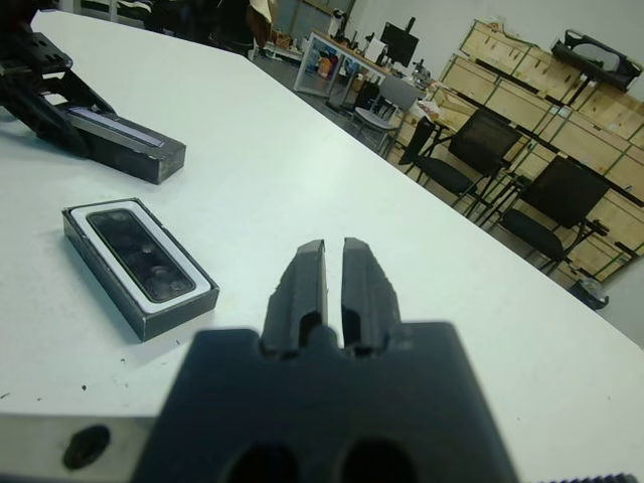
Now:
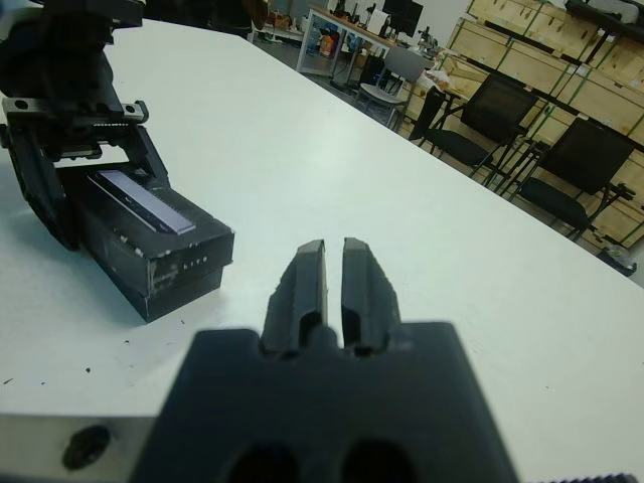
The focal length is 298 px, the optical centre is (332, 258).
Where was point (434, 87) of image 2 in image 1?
[425, 116]
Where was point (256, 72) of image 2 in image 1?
[257, 94]
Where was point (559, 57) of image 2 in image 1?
[544, 98]
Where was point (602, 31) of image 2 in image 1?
[584, 76]
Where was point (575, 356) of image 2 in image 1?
[545, 389]
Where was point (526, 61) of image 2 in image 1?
[512, 100]
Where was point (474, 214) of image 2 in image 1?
[457, 246]
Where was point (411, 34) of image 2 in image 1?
[406, 65]
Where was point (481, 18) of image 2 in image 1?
[472, 56]
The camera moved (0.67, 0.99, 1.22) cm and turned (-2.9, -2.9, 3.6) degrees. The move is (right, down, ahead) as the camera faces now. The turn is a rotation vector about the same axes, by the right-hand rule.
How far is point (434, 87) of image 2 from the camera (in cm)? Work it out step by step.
In image 1: (425, 116)
Lens distortion: small
Corrected for the turn = (425, 116) rotated by (2.9, 2.9, -3.6) degrees = (435, 88)
Parallax in x = 435 - 434 = 1 px, too small to triangulate
Estimated depth ≈ 215.8 cm
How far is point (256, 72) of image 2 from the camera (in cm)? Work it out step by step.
In image 1: (257, 94)
Lens distortion: small
Corrected for the turn = (257, 94) rotated by (2.9, 2.9, -3.6) degrees = (260, 81)
Parallax in y = 81 - 72 = 9 px, too small to triangulate
Estimated depth ≈ 61.2 cm
